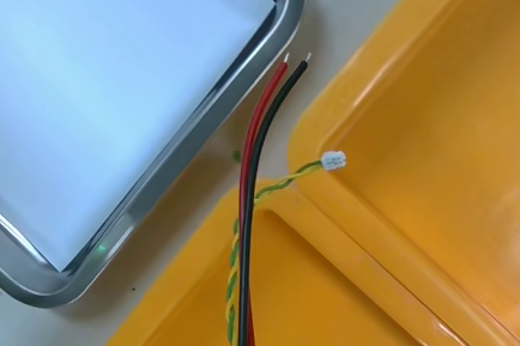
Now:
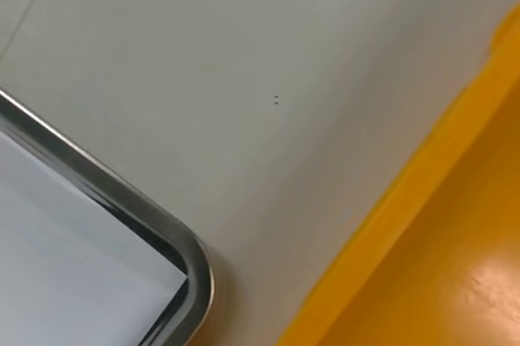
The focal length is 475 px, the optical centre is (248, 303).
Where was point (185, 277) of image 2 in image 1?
[273, 4]
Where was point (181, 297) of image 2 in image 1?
[266, 26]
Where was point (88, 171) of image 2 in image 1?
out of view
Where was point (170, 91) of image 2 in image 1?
out of view
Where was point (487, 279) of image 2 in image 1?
out of view
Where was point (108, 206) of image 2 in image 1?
out of view
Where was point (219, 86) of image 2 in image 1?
out of view
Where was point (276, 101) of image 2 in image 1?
out of view
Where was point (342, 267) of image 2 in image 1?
out of view
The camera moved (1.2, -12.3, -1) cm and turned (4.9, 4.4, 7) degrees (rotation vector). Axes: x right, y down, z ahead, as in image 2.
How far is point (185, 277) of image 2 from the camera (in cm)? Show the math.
Match in image 1: (273, 4)
Lens distortion: small
Corrected for the turn = (273, 4) rotated by (-4.9, -4.4, -7) degrees = (204, 59)
Disparity in y = 59 - 277 = -218 px
Pixels from centre = 59 - 303 = -244 px
Depth = (focal length * move down - pixels from centre * move ahead) / disparity = (475 * (-12.3) - (-244) * (-1)) / (-218) = (-5842.5 - 244) / (-218) = -6086.5 / (-218) = 27.9 cm
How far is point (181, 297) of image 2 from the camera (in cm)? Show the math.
Match in image 1: (266, 26)
Lens distortion: small
Corrected for the turn = (266, 26) rotated by (-4.9, -4.4, -7) degrees = (199, 79)
Disparity in y = 79 - 297 = -218 px
Pixels from centre = 79 - 303 = -224 px
Depth = (focal length * move down - pixels from centre * move ahead) / disparity = (475 * (-12.3) - (-224) * (-1)) / (-218) = (-5842.5 - 224) / (-218) = -6066.5 / (-218) = 27.8 cm
